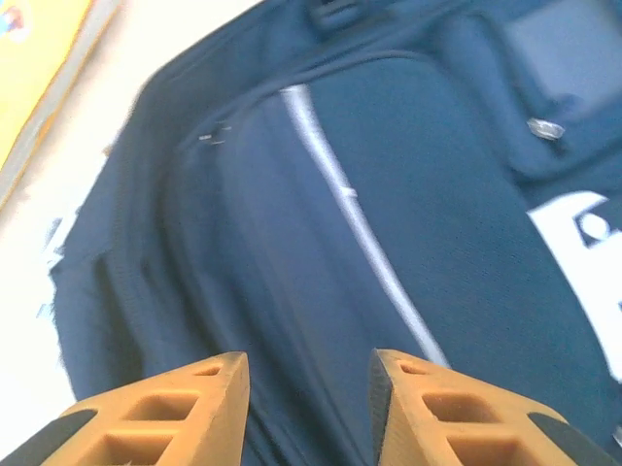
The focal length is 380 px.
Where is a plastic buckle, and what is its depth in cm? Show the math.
Location: (331, 15)
Endpoints: (311, 16), (362, 16)
Apparent size = 362 - 311 = 51 px
Actual size ≈ 3.2 cm
Depth = focal length * actual size / apparent size = 380 * 3.2 / 51 = 23.8 cm
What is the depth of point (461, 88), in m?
0.229
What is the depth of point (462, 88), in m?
0.229
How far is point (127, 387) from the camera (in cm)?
7.2
